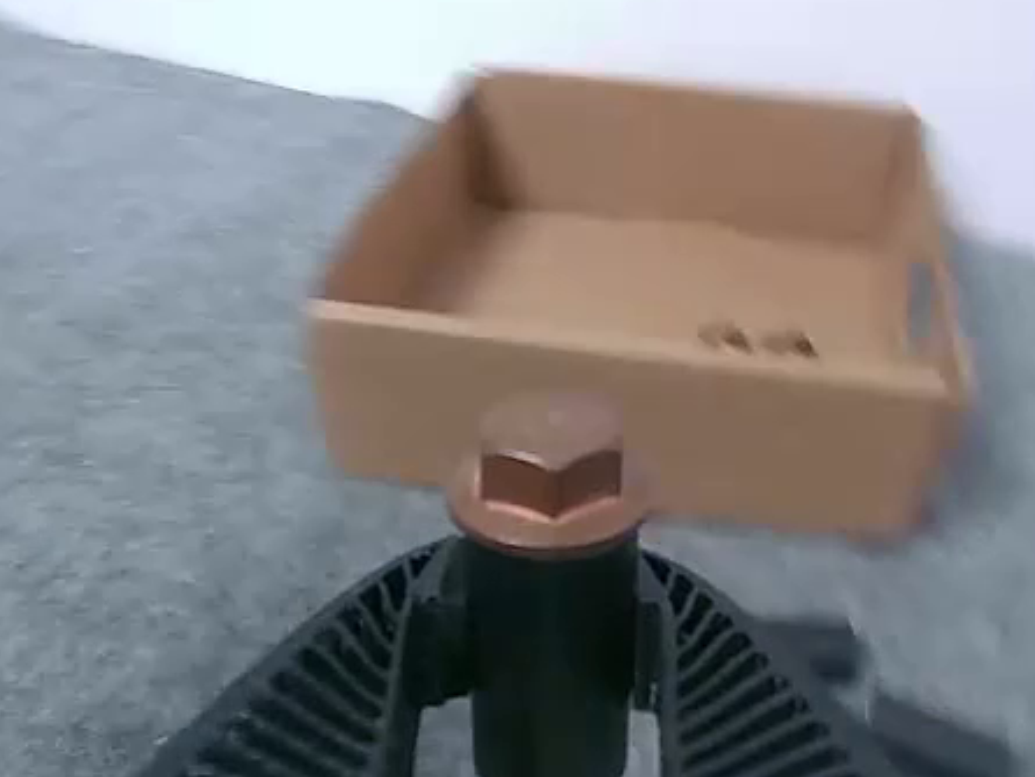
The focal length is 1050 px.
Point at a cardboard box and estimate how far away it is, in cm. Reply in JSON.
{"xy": [603, 236], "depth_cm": 46.5}
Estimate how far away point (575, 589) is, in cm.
11.2
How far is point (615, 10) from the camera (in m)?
0.490
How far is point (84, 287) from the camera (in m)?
0.421
